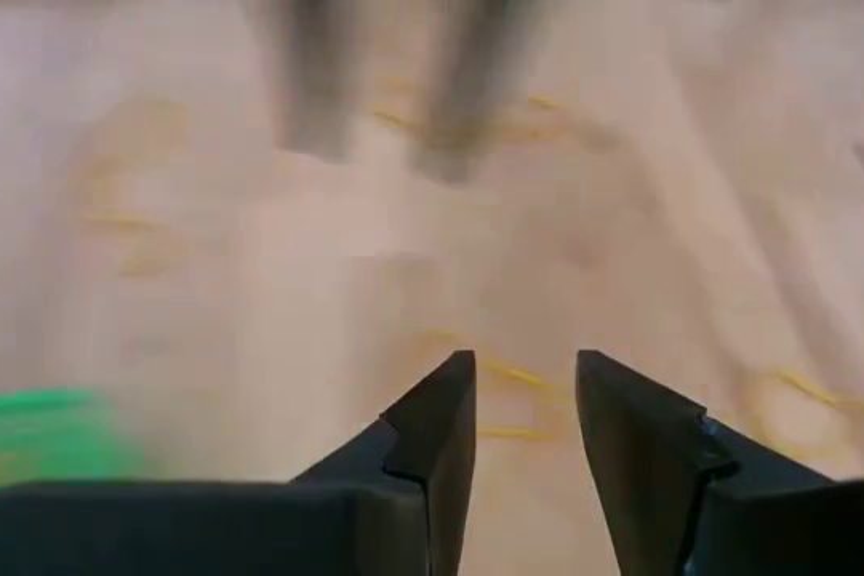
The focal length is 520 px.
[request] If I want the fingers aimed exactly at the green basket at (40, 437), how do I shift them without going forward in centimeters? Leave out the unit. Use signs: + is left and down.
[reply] +19, +7
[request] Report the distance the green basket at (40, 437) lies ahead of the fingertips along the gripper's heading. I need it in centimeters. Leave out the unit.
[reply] 8
